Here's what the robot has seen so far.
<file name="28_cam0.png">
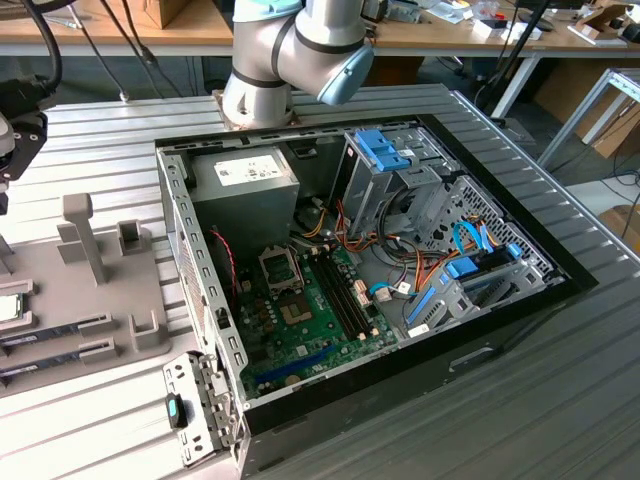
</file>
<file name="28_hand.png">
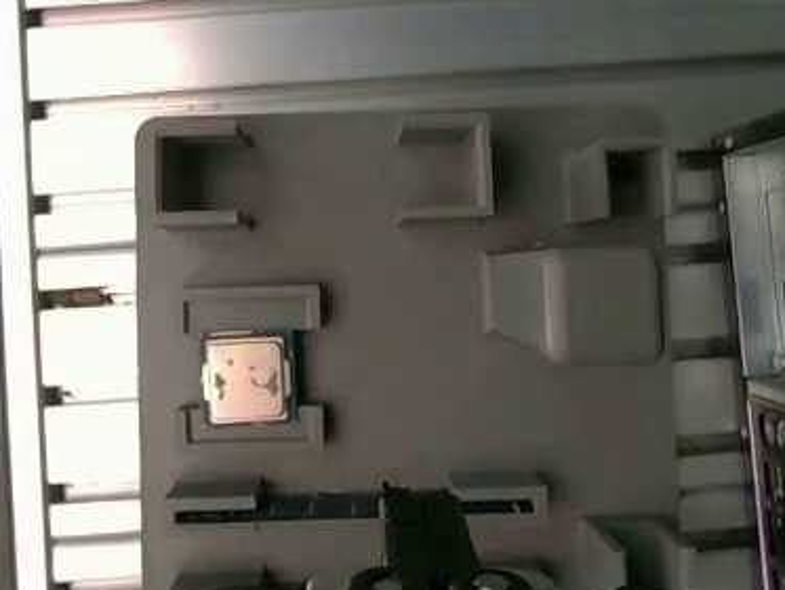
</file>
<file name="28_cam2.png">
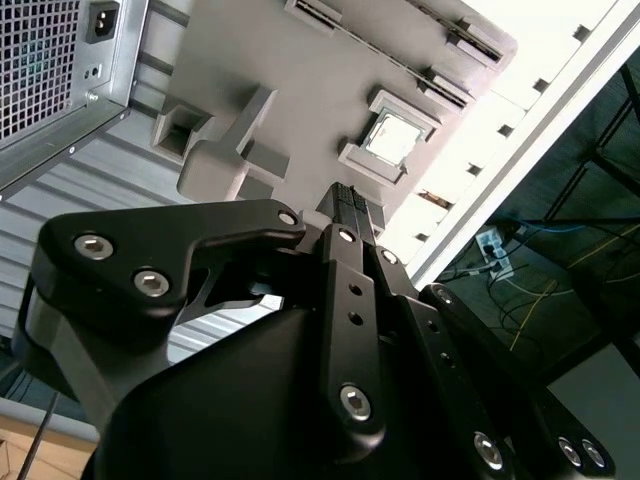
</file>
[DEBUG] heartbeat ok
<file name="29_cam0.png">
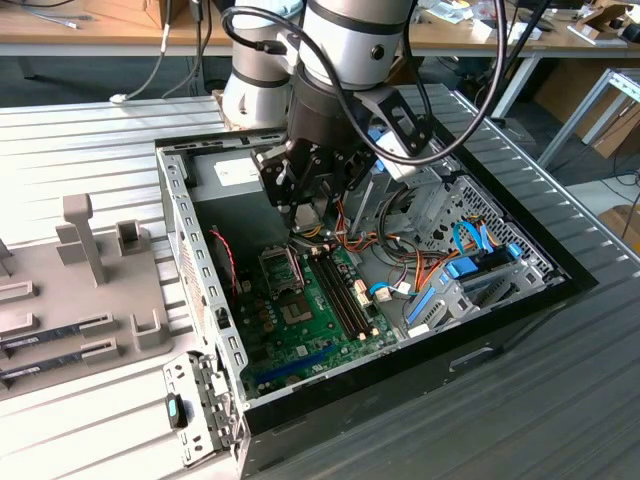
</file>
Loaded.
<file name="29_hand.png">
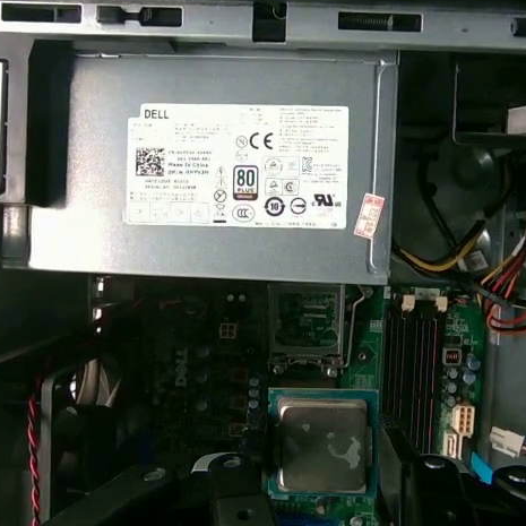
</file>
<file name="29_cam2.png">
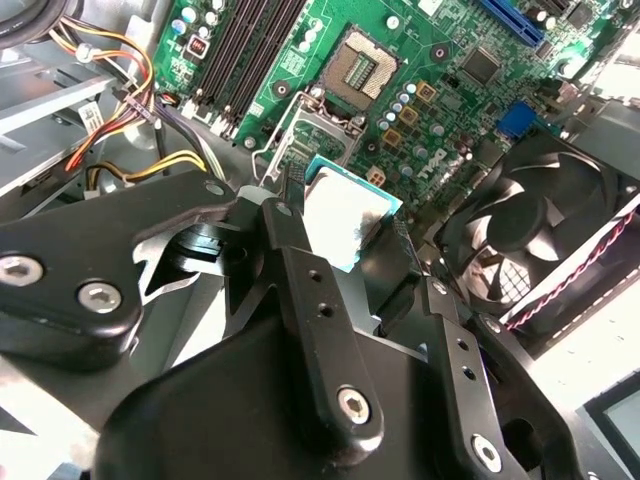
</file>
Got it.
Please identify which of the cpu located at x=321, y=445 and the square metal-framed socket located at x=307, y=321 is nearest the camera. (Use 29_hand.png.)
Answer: the cpu
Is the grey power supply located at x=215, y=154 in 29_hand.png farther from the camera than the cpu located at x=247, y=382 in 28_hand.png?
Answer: nope
